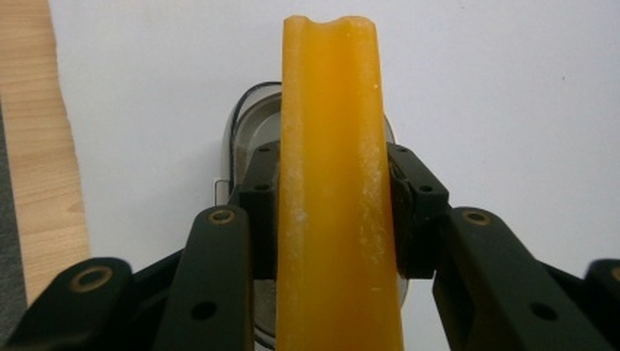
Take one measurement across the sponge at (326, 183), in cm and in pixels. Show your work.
True size ≈ 3.0 cm
Edge pixels: (280, 183), (389, 183)
Size in pixels = 389 - 280 = 109 px
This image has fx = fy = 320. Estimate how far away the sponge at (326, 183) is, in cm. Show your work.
Distance from the camera = focal length * true size / size in pixels = 320 * 3.0 / 109 = 8.8 cm
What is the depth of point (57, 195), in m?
0.184
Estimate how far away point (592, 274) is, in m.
0.061
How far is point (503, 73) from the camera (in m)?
0.243
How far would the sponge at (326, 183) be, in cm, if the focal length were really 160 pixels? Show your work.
Distance from the camera = focal length * true size / size in pixels = 160 * 3.0 / 109 = 4.4 cm
